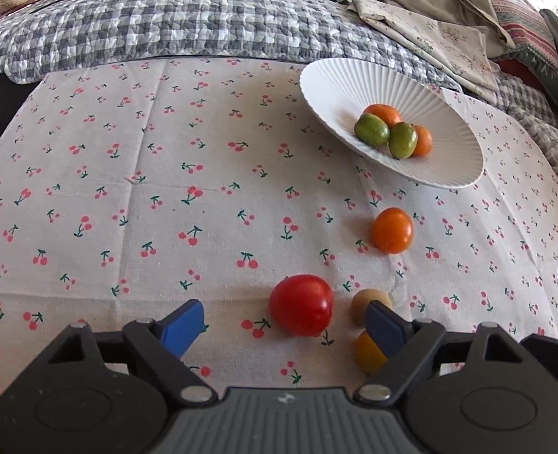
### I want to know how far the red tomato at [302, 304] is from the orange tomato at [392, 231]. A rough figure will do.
Just about 10 centimetres.

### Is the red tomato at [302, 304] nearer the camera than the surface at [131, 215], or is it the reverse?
The red tomato at [302, 304] is in front.

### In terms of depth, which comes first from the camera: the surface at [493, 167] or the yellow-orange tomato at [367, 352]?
That would be the yellow-orange tomato at [367, 352].

